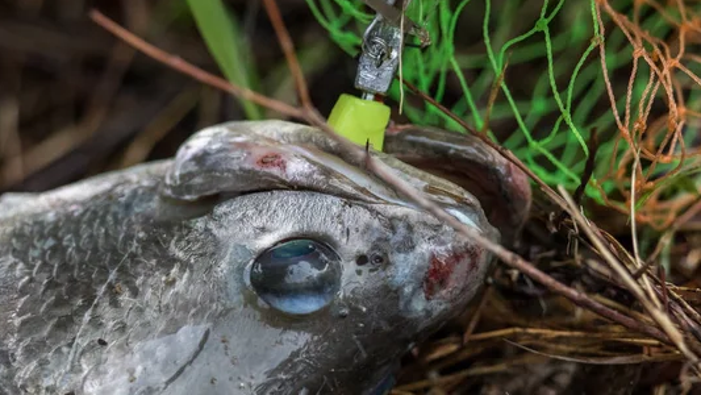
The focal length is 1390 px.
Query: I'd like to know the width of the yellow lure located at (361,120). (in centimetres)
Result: 1.1 cm.
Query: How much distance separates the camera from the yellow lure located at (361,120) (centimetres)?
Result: 26.9 cm.
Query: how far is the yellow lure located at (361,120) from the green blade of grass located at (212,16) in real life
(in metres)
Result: 0.119 m.
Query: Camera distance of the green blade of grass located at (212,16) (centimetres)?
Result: 37.8 cm.
